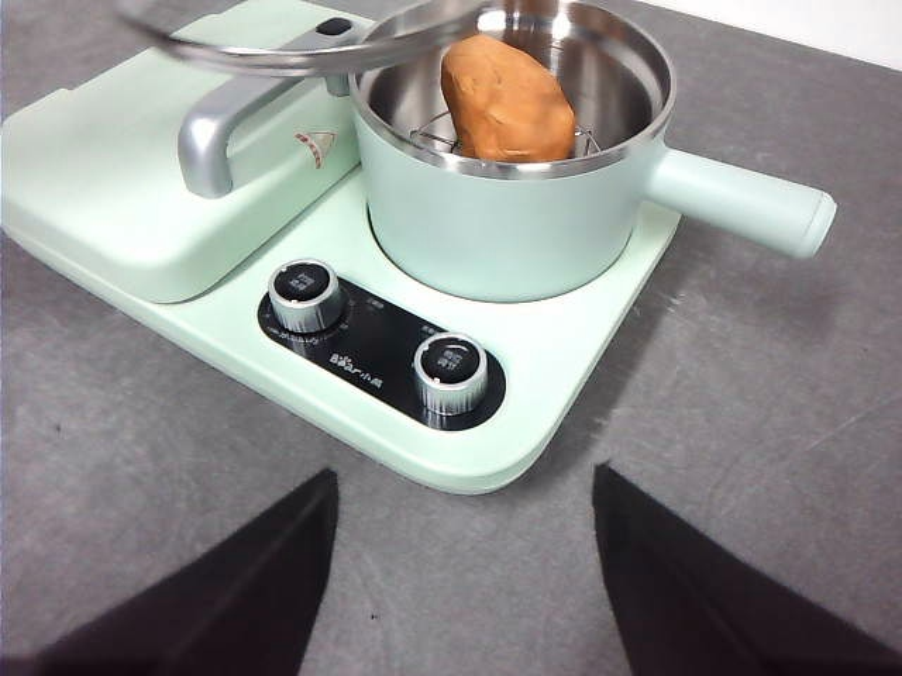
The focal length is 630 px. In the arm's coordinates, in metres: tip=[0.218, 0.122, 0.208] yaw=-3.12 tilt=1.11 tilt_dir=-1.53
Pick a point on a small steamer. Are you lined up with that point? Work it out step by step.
Small steamer: pixel (508, 211)
Going straight down, the gripper lands: below the picture
Offset right in the picture ≈ 0.017 m
Offset up in the picture ≈ 0.169 m
Picture right, in the arm's axes = (cos(yaw), sin(yaw)) = (cos(-3.12), sin(-3.12)) = (-1.000, -0.022)
Picture up, in the arm's axes = (-sin(yaw), cos(yaw)) = (0.022, -1.000)
Move = offset right × picture right + offset up × picture up = 0.017 × (-1.000, -0.022) + 0.169 × (0.022, -1.000) = (-0.013, -0.169) m
Target = tip + move = (0.218, 0.122) + (-0.013, -0.169) = (0.205, -0.047) m
Length of the move = √((-0.013)² + (-0.169)²) = 0.169 m
Lined up (within 0.02 m)? 0.169 ≥ 0.02, so no
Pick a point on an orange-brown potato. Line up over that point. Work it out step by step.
Orange-brown potato: pixel (505, 97)
Going straight down, the gripper lands: below the picture
Offset right in the picture ≈ 0.017 m
Offset up in the picture ≈ 0.228 m
Picture right, in the arm's axes = (cos(yaw), sin(yaw)) = (cos(-3.12), sin(-3.12)) = (-1.000, -0.022)
Picture up, in the arm's axes = (-sin(yaw), cos(yaw)) = (0.022, -1.000)
Move = offset right × picture right + offset up × picture up = 0.017 × (-1.000, -0.022) + 0.228 × (0.022, -1.000) = (-0.012, -0.228) m
Target = tip + move = (0.218, 0.122) + (-0.012, -0.228) = (0.206, -0.106) m
Length of the move = √((-0.012)² + (-0.228)²) = 0.228 m
Lined up before moving (within 0.02 m)? 0.228 ≥ 0.02, so no
